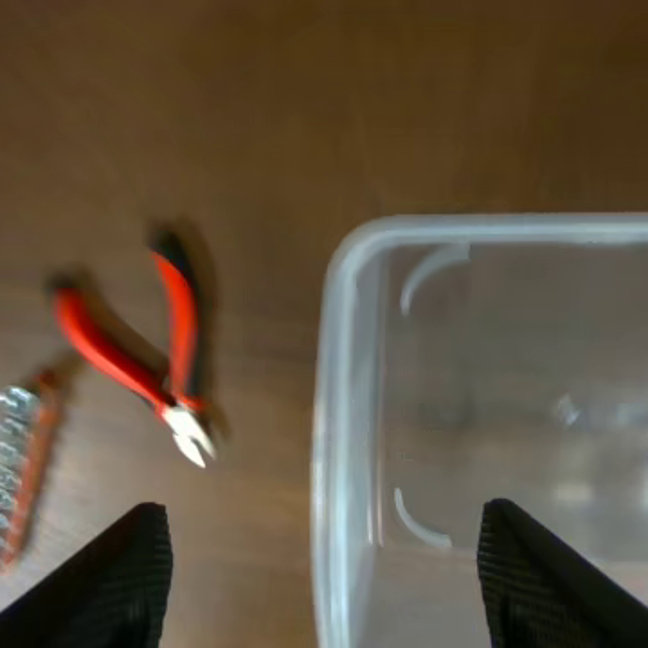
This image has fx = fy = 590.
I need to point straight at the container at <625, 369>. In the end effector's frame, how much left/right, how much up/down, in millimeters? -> 130 millimeters to the right, 57 millimeters down
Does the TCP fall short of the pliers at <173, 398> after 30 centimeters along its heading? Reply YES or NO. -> NO
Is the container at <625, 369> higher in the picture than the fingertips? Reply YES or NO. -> YES
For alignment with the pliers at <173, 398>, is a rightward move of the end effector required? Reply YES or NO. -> NO
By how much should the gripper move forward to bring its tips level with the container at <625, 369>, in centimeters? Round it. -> 15 centimeters
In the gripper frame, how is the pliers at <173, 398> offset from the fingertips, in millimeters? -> 73 millimeters to the left, 82 millimeters down, 164 millimeters forward
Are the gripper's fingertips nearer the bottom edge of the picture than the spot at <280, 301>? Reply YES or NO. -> YES
